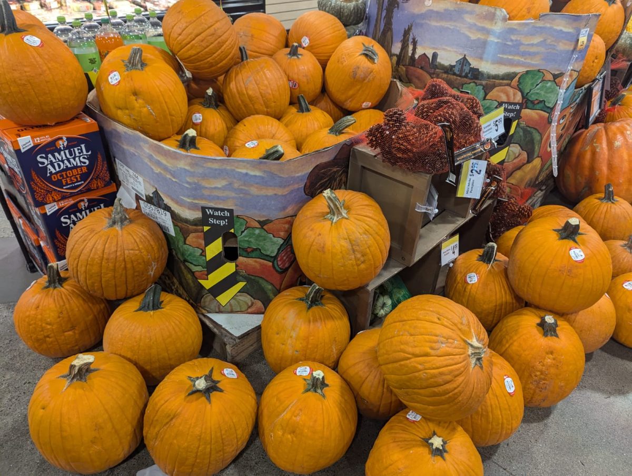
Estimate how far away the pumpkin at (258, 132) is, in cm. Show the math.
Edges: (225, 144), (293, 136)
True size ≈ 32.8 cm
Size in the image = sqrt((293 - 225)^2 + (144 - 136)^2) = 68 px
Focal length ≈ 420 px
Distance from the camera = focal length * true size / size in the image = 420 * 32.8 / 68 = 202.6 cm
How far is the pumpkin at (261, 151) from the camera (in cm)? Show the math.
Edges: (235, 149), (300, 154)
True size ≈ 27.3 cm
Size in the image = sqrt((300 - 235)^2 + (154 - 149)^2) = 65 px
Distance from the camera = focal length * true size / size in the image = 420 * 27.3 / 65 = 176.4 cm
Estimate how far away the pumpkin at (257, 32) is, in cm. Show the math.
Edges: (237, 34), (287, 34)
True size ≈ 28.8 cm
Size in the image = 287 - 237 = 50 px
Distance from the camera = focal length * true size / size in the image = 420 * 28.8 / 50 = 241.9 cm
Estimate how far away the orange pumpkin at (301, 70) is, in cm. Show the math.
Edges: (290, 45), (313, 101)
True size ≈ 33.0 cm
Size in the image = sqrt((313 - 290)^2 + (101 - 45)^2) = 61 px
Distance from the camera = focal length * true size / size in the image = 420 * 33.0 / 61 = 227.2 cm
